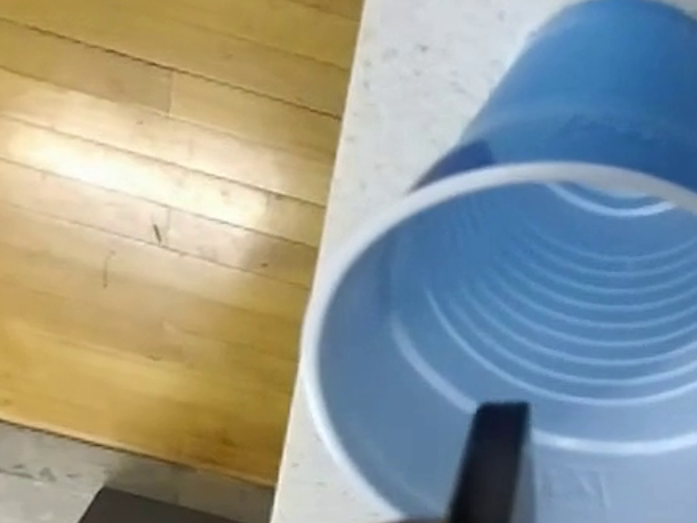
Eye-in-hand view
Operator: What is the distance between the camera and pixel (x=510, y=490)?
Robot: Maybe 13.2 centimeters.
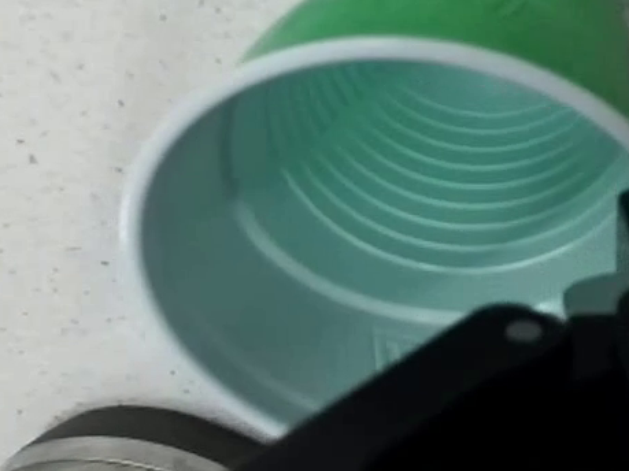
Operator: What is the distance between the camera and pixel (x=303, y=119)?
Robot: Maybe 20.5 centimeters.
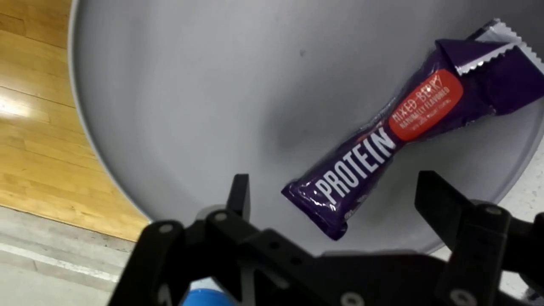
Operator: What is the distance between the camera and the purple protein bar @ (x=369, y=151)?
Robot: Maybe 16.5 centimeters.
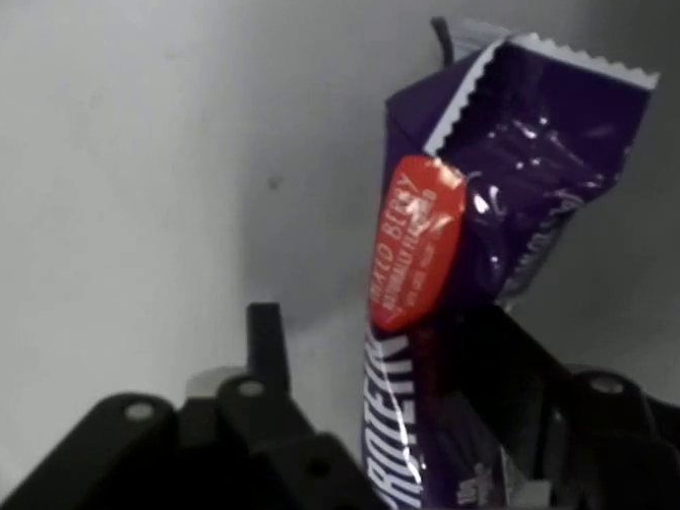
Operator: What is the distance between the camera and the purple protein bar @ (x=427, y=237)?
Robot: Maybe 14.0 centimeters.
